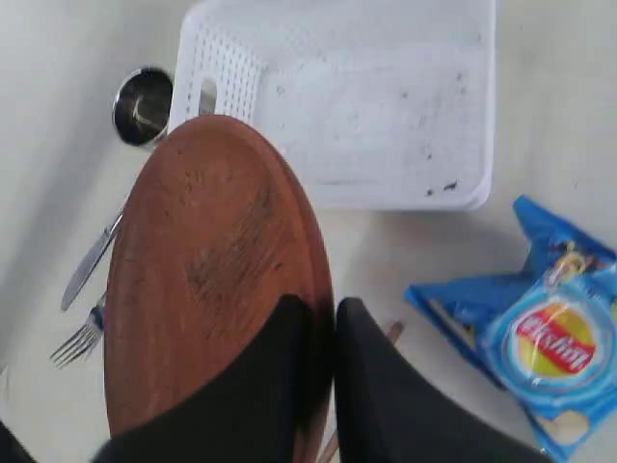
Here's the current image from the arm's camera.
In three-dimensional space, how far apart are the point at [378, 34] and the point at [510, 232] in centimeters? 17.8
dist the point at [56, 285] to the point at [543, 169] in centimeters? 47.0
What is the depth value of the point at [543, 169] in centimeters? 30.8
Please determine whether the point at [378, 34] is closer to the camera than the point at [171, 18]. Yes
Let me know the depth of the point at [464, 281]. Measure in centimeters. 28.9
